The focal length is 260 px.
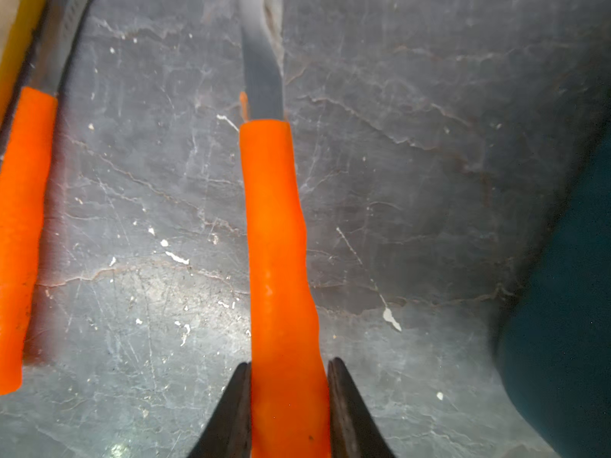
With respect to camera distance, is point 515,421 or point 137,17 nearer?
point 137,17

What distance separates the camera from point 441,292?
0.496 feet

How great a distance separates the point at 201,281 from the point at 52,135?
0.333 ft

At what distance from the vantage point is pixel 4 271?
116mm

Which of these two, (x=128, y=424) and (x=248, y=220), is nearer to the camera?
(x=248, y=220)

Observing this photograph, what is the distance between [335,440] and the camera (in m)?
0.076

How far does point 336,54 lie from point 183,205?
0.109 m

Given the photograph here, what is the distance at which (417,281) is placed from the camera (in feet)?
0.491

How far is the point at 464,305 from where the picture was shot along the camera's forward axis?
153 mm

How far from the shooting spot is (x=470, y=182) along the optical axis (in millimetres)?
146

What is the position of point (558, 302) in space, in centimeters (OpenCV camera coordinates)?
(11.2, 3.0, 12.0)

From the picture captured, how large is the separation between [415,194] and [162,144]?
138 millimetres

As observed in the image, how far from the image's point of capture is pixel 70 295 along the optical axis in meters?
0.135

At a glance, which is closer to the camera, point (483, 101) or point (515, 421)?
point (483, 101)

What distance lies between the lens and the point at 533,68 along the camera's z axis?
14.2cm

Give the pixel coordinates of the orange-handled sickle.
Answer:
(274,237)

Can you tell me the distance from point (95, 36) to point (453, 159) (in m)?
0.194

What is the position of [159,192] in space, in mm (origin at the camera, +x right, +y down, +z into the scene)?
(-78, -18, 132)
